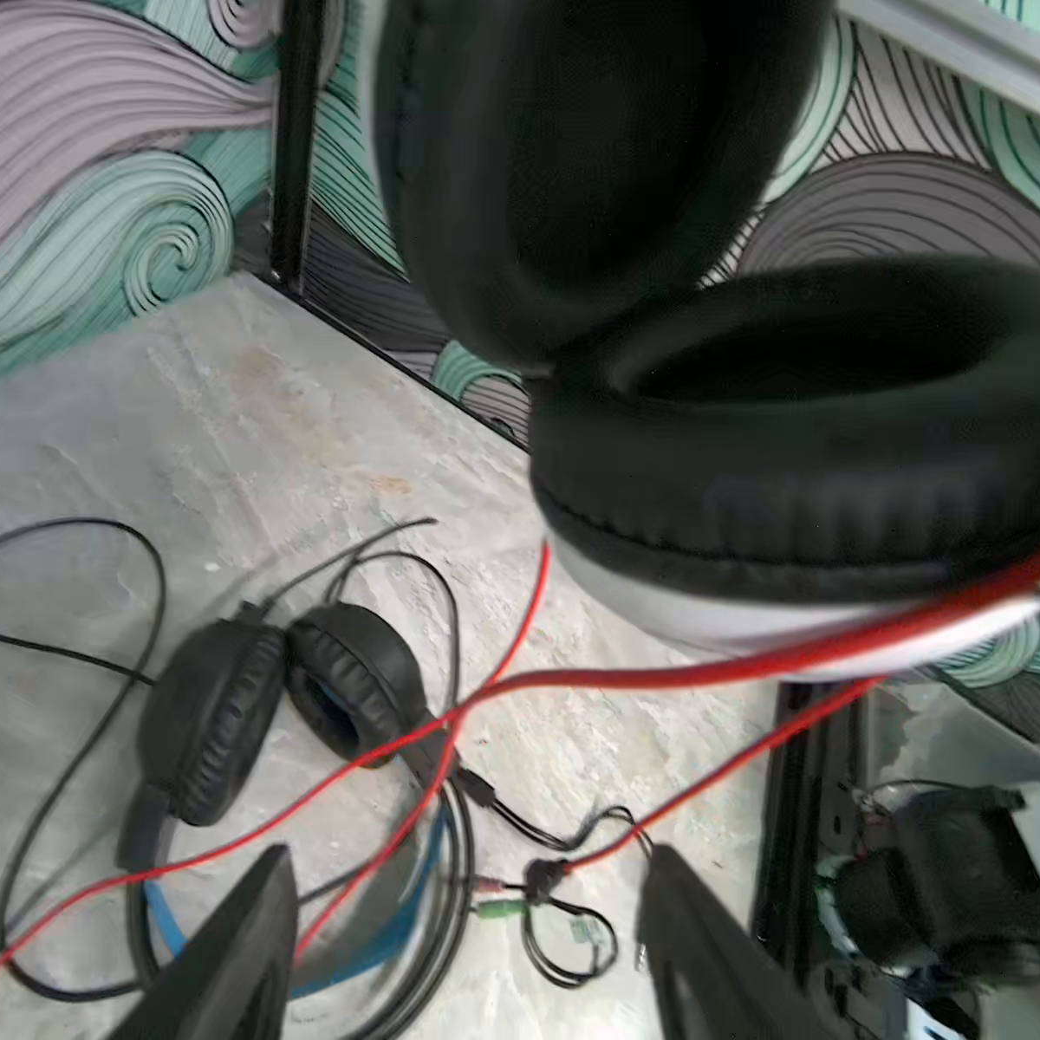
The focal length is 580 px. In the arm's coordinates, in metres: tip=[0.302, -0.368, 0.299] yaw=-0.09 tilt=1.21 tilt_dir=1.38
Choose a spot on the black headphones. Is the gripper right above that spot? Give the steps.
Black headphones: at (713, 485)
Going straight down, the gripper lands at: (319, 1026)
Gap right in the picture ~ 0.021 m
Gap up in the picture ~ 0.034 m
Picture right, in the arm's axes = (cos(yaw), sin(yaw)) = (cos(-0.09), sin(-0.09)) = (0.996, -0.090)
Picture up, in the arm's axes = (-sin(yaw), cos(yaw)) = (0.090, 0.996)
Move = gap right * picture right + gap up * picture up = 0.021 * (0.996, -0.090) + 0.034 * (0.090, 0.996) = (0.024, 0.032) m
New position = tip + move = (0.302, -0.368) + (0.024, 0.032) = (0.326, -0.336) m
Distance to move = sqrt(0.024**2 + 0.032**2) = 0.040 m
Lined up (within 0.02 m)? 0.040 >= 0.02, so no
